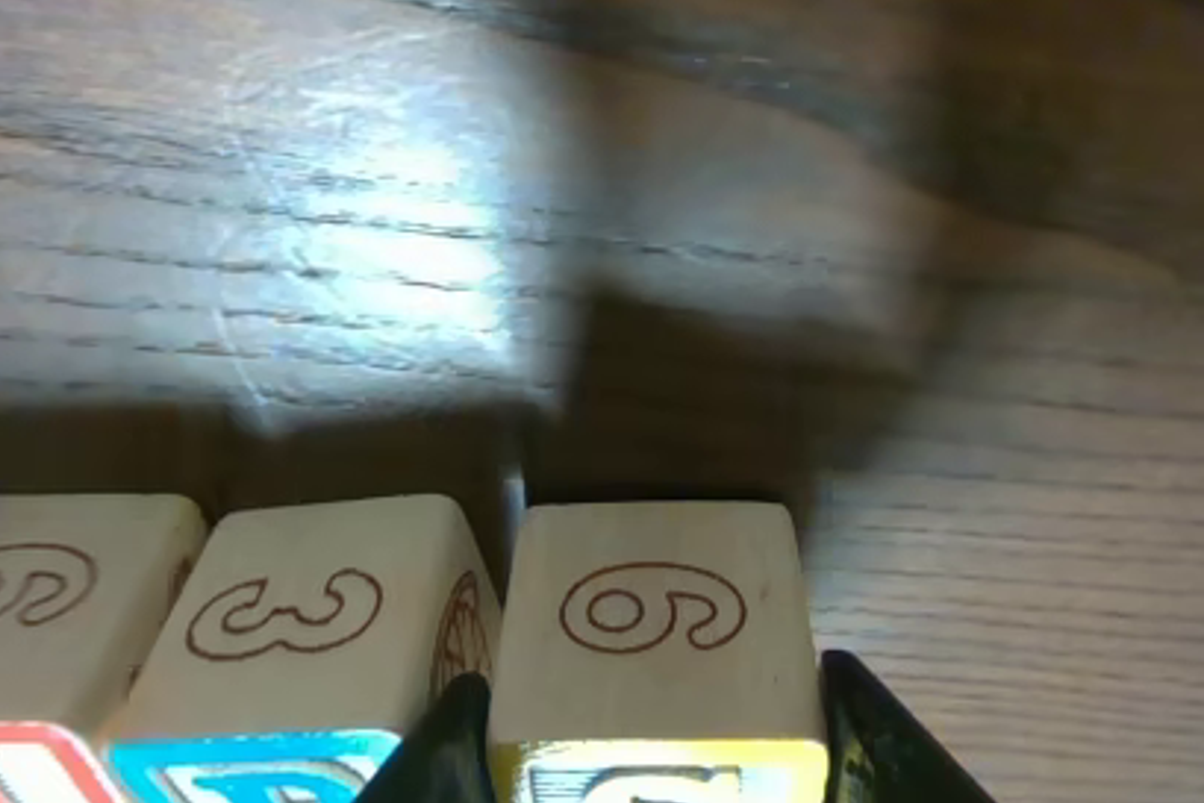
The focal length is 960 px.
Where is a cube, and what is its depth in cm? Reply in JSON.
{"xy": [654, 719], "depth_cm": 8.3}
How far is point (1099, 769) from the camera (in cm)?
13.7
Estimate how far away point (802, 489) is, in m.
0.106
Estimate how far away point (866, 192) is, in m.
0.084
